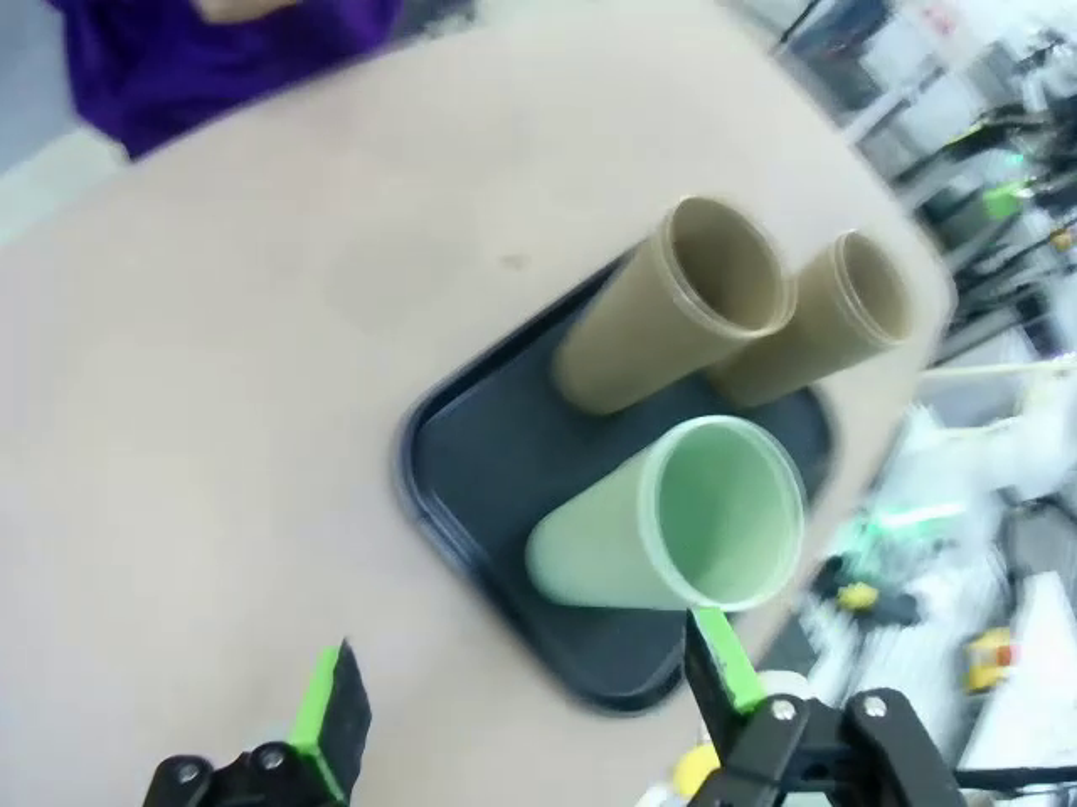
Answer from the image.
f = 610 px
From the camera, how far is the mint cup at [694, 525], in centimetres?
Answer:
Roughly 33.5 centimetres.
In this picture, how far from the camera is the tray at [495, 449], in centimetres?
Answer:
It's about 39.5 centimetres away.
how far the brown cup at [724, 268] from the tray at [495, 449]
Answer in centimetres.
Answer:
18.5 centimetres or so.
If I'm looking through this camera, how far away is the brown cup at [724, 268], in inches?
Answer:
Depth: 13.8 inches.
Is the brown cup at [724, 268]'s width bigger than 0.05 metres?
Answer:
Yes.
